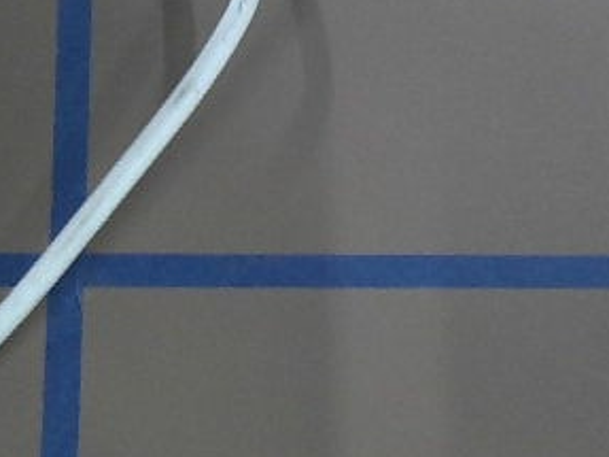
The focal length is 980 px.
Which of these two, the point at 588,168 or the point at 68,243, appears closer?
the point at 68,243

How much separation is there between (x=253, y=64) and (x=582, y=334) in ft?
0.41

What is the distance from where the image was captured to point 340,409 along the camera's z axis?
0.27 m

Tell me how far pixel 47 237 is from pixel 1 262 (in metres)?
0.01

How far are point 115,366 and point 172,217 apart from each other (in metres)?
0.05

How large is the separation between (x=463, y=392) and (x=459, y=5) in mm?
119

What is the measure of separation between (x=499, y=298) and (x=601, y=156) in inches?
2.16

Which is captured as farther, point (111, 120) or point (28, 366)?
point (111, 120)

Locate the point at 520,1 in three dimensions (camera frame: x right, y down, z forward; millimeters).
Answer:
(67, -69, 312)

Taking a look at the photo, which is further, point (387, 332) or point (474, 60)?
point (474, 60)

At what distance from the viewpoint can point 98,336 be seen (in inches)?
10.87

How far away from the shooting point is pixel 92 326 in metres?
0.28

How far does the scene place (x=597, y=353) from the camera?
0.28 meters

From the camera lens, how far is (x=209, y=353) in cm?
27.7

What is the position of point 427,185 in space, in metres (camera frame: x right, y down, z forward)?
(0.036, -0.012, 0.294)

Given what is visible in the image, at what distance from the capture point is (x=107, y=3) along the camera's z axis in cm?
30.4

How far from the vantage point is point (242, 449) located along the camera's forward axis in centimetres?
27.0

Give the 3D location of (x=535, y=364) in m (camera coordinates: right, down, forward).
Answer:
(0.067, 0.039, 0.281)

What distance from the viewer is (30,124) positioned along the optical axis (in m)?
0.29

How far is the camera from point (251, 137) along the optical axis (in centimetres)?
29.5

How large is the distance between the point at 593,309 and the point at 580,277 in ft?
0.03
